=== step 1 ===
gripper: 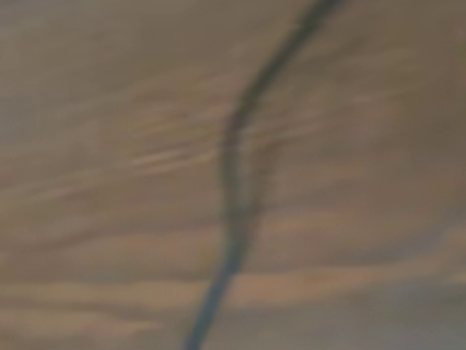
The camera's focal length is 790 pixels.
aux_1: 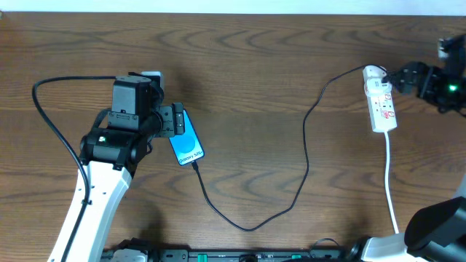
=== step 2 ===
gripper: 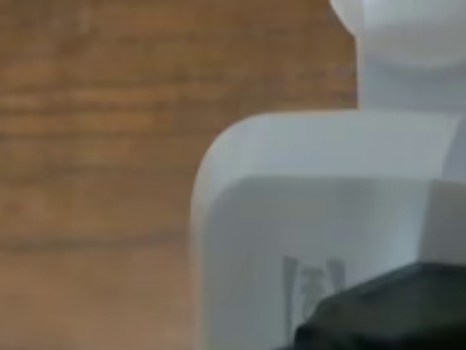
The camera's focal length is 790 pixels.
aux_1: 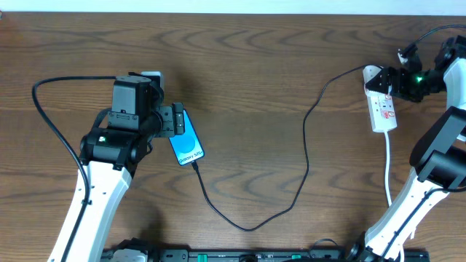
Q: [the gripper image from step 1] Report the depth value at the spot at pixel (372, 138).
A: about 34.9 cm
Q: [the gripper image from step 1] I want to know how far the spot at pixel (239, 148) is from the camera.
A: about 38.4 cm
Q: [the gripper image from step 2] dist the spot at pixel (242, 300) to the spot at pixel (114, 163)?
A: about 9.2 cm
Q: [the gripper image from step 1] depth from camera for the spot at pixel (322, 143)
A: about 36.1 cm
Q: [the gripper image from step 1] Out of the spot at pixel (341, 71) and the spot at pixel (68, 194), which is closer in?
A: the spot at pixel (341, 71)
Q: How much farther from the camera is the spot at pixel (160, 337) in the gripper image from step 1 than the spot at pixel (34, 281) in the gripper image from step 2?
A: 18.7 cm
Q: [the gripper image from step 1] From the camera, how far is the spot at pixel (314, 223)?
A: about 35.8 cm
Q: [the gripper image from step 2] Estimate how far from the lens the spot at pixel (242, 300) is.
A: about 10.2 cm
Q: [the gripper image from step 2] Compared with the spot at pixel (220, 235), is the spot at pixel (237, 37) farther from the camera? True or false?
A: true
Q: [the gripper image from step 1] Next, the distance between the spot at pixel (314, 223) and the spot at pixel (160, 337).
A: about 10.1 cm
